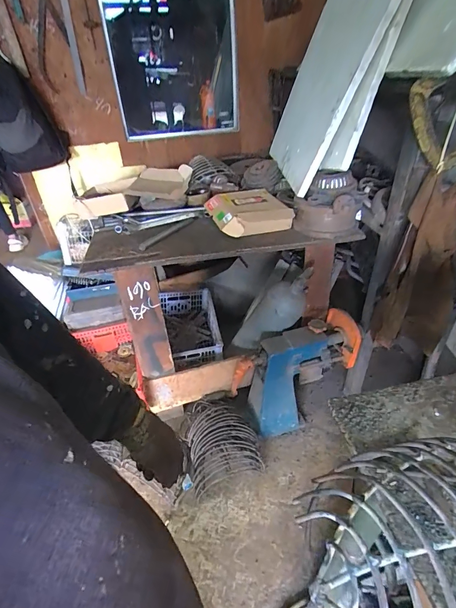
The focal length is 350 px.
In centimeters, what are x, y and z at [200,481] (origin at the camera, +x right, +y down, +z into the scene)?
(-9.6, 62.0, 120.5)

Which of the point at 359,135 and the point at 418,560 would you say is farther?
the point at 359,135

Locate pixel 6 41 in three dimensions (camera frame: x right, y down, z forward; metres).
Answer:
(-0.915, -1.083, 1.427)

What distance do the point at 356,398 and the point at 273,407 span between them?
3.078ft

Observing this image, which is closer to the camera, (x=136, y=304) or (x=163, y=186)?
(x=136, y=304)

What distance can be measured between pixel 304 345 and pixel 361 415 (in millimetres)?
800

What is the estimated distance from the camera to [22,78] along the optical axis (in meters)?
1.513

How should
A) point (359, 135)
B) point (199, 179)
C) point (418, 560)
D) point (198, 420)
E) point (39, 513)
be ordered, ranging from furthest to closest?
point (199, 179) → point (198, 420) → point (359, 135) → point (418, 560) → point (39, 513)

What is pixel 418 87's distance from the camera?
0.812 metres

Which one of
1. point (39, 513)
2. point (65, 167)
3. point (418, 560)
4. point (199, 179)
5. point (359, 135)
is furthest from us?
point (65, 167)

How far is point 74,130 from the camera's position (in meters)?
1.667

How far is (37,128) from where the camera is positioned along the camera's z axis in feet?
4.883

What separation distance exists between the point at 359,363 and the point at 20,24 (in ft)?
6.428

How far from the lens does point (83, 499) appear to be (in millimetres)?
211

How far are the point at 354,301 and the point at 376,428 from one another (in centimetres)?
118.7

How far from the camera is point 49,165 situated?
5.592 feet

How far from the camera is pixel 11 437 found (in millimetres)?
182

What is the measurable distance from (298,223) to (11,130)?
4.203 feet

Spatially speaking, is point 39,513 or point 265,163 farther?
point 265,163

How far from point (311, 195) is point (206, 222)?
405 mm

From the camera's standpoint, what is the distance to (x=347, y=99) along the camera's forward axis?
2.985ft

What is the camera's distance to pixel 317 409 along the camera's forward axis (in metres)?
1.469

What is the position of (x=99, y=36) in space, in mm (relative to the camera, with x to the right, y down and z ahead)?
(-534, -1115, 1436)
